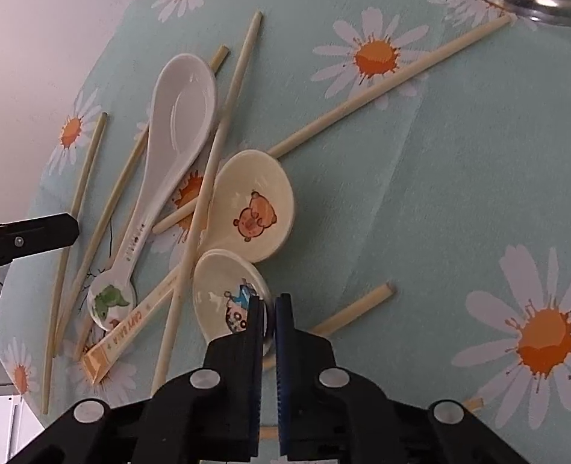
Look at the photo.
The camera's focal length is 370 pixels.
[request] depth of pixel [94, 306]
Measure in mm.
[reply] approx. 172 millimetres
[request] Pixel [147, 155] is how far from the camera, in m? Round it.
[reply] approx. 0.17 metres
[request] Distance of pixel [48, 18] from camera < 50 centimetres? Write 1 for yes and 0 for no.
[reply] 0
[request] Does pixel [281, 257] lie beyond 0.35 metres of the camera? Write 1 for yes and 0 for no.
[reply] 0
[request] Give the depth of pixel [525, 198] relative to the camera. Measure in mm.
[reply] approx. 115 millimetres
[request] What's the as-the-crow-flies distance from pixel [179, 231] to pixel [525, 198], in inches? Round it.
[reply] approx. 6 inches
